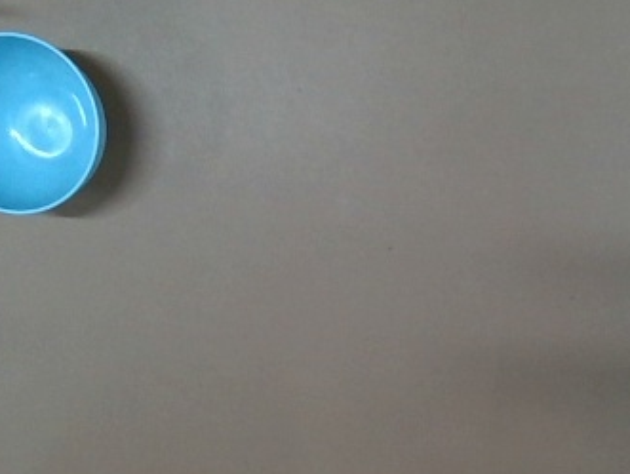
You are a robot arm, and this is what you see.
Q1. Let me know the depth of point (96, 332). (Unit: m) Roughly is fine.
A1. about 0.66m

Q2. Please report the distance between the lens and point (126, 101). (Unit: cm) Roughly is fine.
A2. about 63cm

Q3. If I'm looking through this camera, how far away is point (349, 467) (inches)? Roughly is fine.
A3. about 25in

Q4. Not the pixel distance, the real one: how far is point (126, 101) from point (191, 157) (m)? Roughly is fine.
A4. about 0.07m

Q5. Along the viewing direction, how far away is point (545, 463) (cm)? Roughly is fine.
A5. about 61cm

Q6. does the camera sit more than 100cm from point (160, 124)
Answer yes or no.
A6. no

